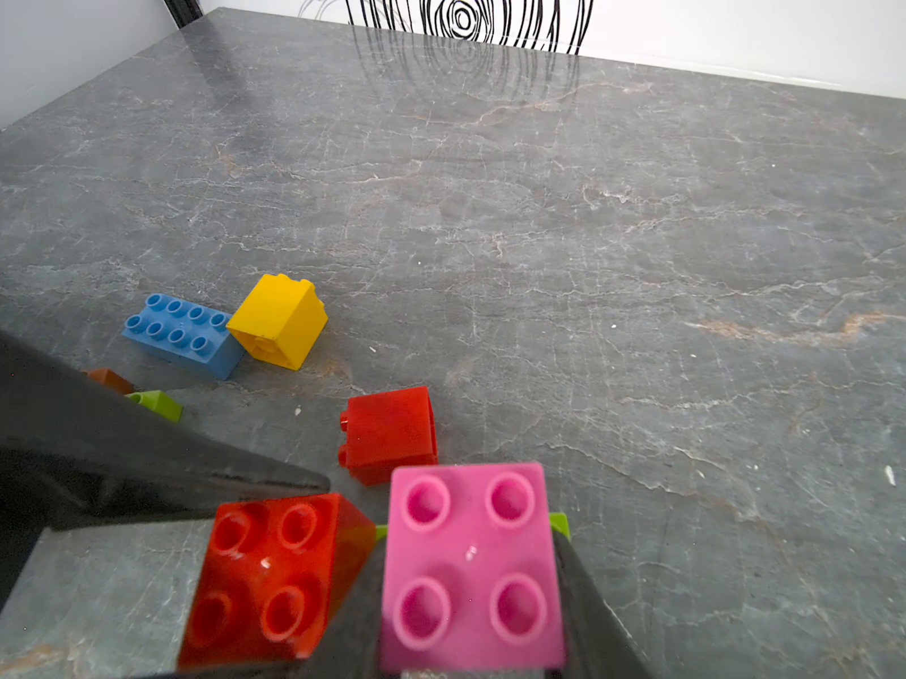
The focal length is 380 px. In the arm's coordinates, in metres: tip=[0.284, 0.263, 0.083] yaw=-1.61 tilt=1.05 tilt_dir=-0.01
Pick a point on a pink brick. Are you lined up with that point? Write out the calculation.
Pink brick: at (470, 565)
Spot straight below the gripper: (471, 554)
Error right in the image ≈ 0.001 m
Error up in the image ≈ -0.004 m
Image right, in the arm's axes = (cos(yaw), sin(yaw)) = (cos(-1.61), sin(-1.61)) = (-0.039, -0.999)
Image up, in the arm's axes = (-sin(yaw), cos(yaw)) = (0.999, -0.039)
Move = error right × image right + error up × image up = 0.001 × (-0.039, -0.999) + (-0.004) × (0.999, -0.039) = (-0.004, -0.001) m
Target = tip + move = (0.284, 0.263) + (-0.004, -0.001) = (0.280, 0.262) m
Distance to move = √((-0.004)² + (-0.001)²) = 0.004 m
Lined up (within 0.02 m)? 0.004 < 0.02, so yes
